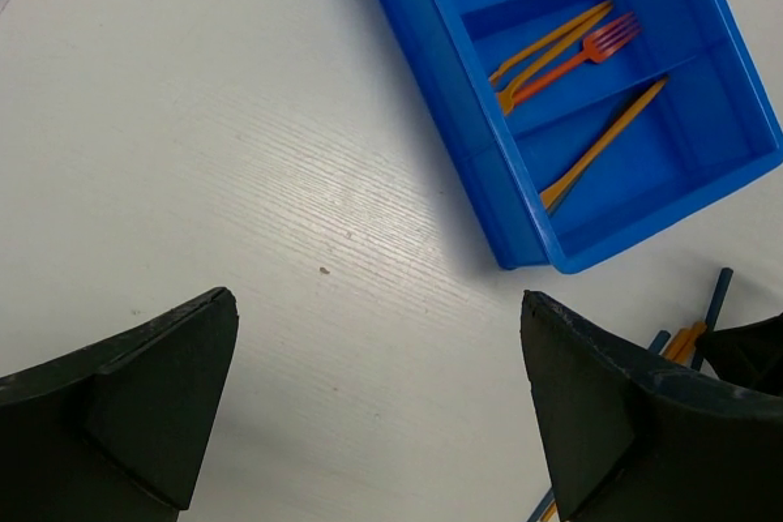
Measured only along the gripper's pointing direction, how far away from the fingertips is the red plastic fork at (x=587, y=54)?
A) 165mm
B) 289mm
B
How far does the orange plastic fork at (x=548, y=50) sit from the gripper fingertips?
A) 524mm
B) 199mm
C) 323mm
C
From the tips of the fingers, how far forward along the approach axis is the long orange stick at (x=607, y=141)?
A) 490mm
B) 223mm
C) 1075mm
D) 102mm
B
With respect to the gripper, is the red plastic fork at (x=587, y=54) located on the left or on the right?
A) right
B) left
A
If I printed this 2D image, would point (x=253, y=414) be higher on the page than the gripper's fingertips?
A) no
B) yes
A
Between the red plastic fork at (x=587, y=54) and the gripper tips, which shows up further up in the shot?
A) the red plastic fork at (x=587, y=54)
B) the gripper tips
A
